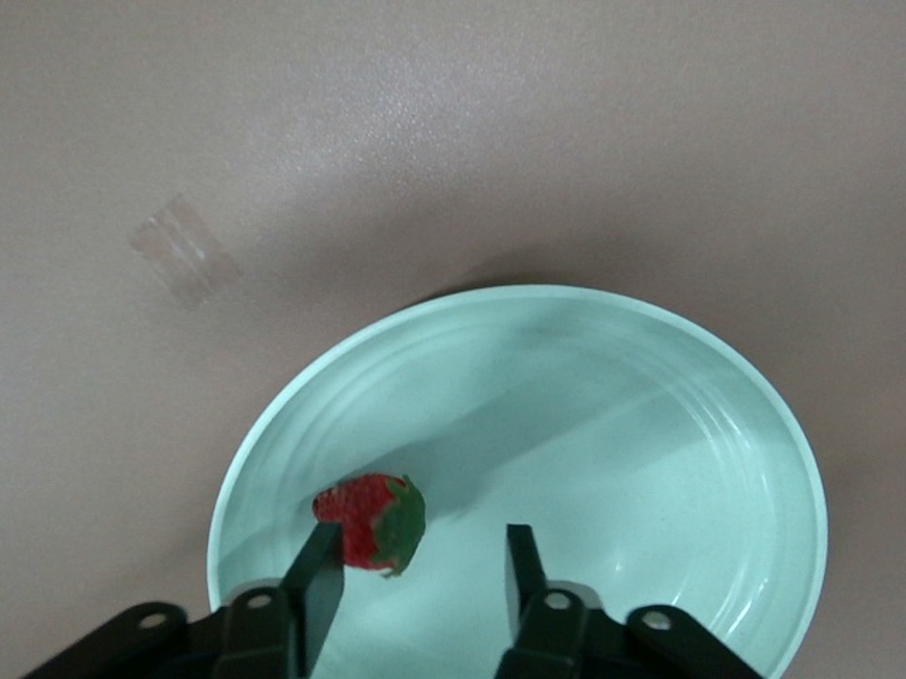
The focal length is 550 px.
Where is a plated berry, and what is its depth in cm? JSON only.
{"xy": [371, 522], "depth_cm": 16.8}
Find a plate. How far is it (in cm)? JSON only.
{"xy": [735, 425], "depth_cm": 17.7}
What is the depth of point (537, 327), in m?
0.170
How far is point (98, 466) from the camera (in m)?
0.186
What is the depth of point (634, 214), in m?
0.172
